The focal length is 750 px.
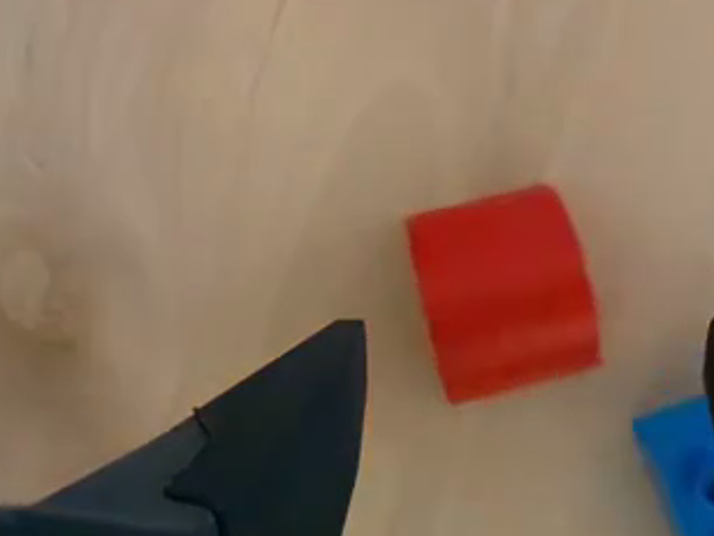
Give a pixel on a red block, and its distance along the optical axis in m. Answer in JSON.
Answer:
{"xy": [506, 291], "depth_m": 0.140}

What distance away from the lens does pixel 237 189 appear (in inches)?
6.34

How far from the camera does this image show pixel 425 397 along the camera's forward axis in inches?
6.48

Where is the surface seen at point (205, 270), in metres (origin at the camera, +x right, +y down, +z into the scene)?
(-0.031, 0.000, 0.162)

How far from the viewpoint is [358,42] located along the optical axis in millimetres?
158

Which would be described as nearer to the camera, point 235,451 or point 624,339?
point 235,451

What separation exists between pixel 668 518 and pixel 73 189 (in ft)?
0.488

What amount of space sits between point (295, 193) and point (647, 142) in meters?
0.078

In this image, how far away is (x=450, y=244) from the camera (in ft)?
0.470

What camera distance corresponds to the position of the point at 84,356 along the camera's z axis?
0.164 metres

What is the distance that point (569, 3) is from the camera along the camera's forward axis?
0.157 m

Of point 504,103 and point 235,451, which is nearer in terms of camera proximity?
point 235,451

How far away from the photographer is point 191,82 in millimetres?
159

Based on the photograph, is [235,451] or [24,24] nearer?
[235,451]

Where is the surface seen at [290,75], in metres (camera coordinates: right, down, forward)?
(-0.013, -0.041, 0.159)

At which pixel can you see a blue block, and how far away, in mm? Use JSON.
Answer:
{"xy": [708, 518], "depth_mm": 146}

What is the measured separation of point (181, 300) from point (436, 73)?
0.072 meters

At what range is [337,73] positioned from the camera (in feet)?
0.520
